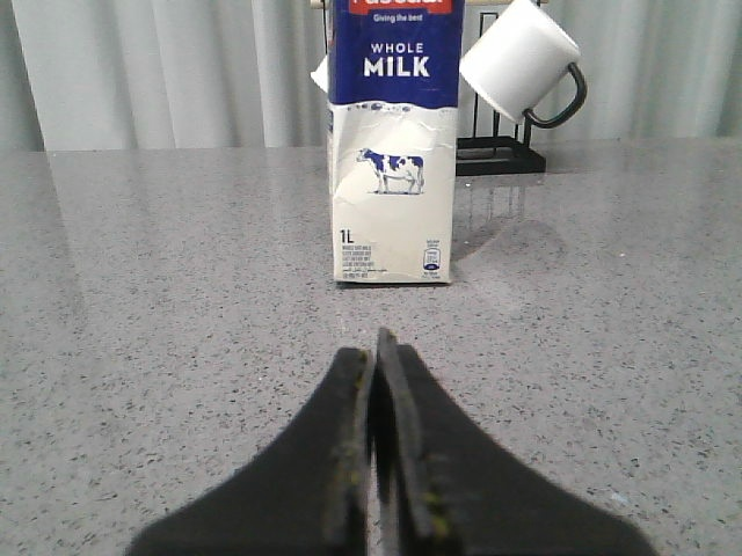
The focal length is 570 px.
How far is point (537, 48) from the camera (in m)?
0.52
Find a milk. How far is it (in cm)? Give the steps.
Position in the image: (395, 49)
Edge pixels: (330, 137), (455, 143)
Size in the image = √((455 − 330)² + (143 − 137)²) = 125 px
Actual size ≈ 7.0 cm
Distance from the camera = focal length × actual size ÷ size in the image = 570 × 7.0 ÷ 125 = 31.9 cm
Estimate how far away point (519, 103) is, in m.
0.55
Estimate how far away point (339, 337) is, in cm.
30.2
